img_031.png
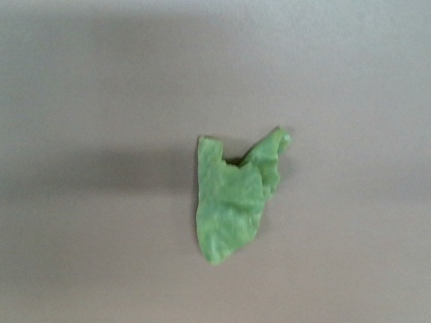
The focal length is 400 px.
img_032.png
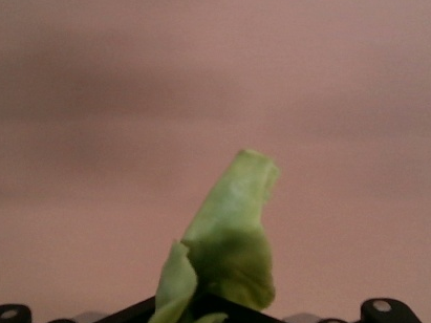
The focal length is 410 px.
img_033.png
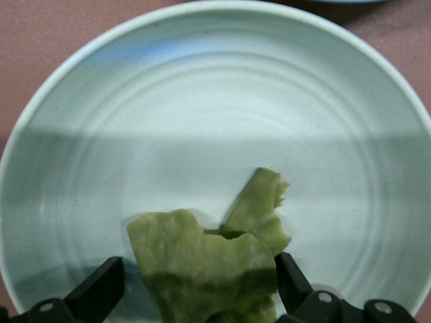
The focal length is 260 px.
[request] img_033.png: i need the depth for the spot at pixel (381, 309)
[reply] 92 millimeters
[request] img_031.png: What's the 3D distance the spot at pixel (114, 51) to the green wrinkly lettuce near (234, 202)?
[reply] 153 millimeters
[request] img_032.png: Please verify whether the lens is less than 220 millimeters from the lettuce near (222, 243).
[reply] yes
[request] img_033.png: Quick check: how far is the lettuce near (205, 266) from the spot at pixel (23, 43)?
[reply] 132 millimeters
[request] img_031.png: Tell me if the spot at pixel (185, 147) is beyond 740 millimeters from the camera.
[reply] no
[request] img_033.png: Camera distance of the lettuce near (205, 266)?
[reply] 120 millimeters
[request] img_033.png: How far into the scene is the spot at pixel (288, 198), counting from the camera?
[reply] 134 millimeters
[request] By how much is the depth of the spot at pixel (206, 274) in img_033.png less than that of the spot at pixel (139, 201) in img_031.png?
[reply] 238 millimeters
